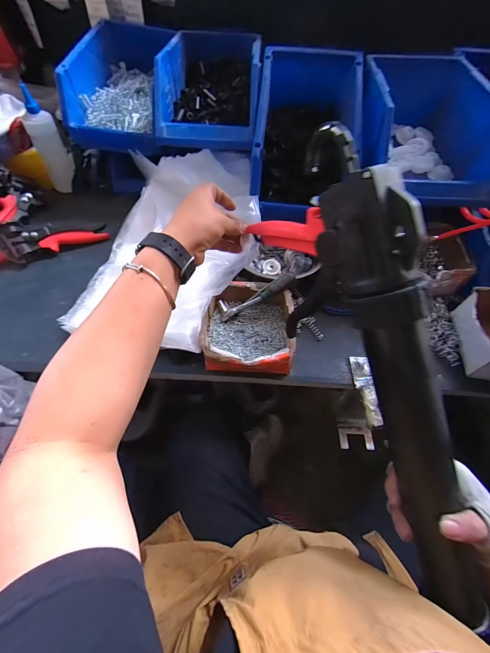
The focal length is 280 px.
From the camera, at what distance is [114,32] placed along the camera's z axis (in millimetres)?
652

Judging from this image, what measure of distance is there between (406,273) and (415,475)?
0.19 meters

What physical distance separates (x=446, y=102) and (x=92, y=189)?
800mm

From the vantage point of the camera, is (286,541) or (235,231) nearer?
(235,231)

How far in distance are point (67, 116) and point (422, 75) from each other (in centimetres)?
70.4

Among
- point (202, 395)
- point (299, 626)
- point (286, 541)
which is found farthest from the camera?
point (202, 395)

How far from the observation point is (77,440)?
23.0 centimetres

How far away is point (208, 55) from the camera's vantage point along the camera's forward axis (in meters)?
0.64

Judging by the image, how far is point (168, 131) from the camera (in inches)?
21.44

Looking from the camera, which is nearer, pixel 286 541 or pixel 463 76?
pixel 286 541

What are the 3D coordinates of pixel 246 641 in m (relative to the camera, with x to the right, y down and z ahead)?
(0.001, 0.224, 0.204)

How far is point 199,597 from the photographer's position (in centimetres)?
40.3

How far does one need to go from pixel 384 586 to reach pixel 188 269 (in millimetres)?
378

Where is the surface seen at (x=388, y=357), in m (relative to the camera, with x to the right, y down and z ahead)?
(0.123, 0.026, 0.242)

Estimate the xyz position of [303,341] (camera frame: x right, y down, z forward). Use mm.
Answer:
(109, 27, 530)

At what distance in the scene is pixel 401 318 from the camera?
21.6 cm

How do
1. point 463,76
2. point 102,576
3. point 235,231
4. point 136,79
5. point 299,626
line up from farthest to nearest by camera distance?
point 136,79 → point 463,76 → point 235,231 → point 299,626 → point 102,576

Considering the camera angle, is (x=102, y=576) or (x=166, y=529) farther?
(x=166, y=529)

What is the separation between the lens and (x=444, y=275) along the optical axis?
512 millimetres

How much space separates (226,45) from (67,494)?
0.85 meters

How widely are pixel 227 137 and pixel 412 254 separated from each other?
1.538 feet

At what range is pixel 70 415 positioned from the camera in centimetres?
23.1

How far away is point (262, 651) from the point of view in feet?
0.65
